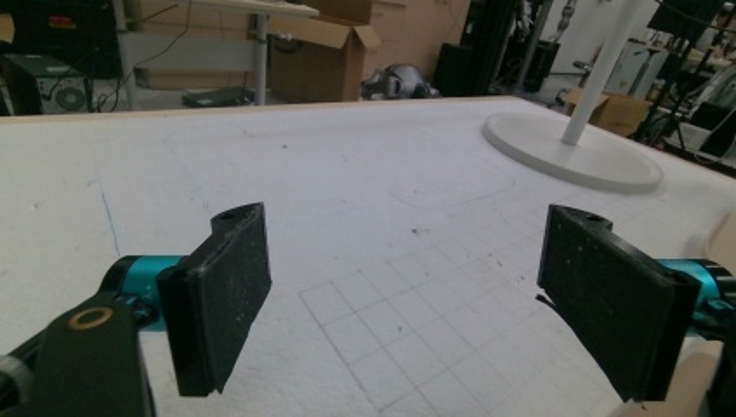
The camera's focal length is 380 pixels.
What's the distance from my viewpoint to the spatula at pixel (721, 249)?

312 millimetres

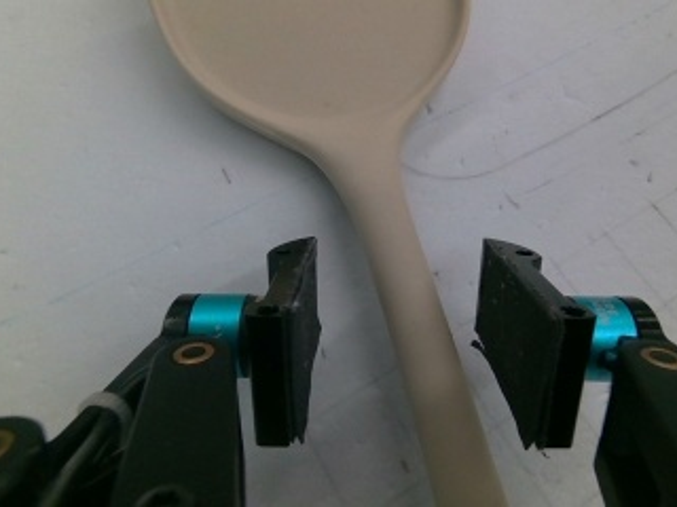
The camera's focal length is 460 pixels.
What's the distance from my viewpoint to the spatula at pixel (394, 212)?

98 millimetres

